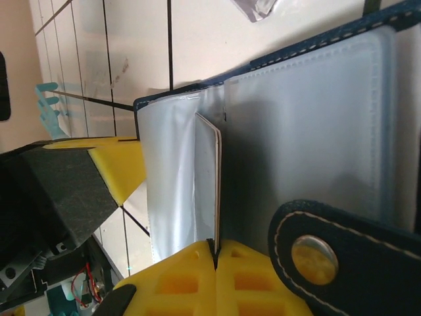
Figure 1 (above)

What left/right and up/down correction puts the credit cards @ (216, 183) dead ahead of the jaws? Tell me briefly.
It needs 0.0 cm to the right and 3.2 cm up.
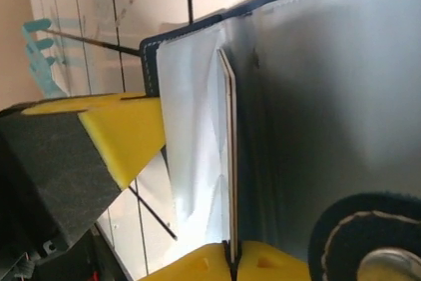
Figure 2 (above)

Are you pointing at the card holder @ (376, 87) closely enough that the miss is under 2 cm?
Nope
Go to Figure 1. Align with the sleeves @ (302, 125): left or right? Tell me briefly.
It's right for the sleeves @ (302, 125).
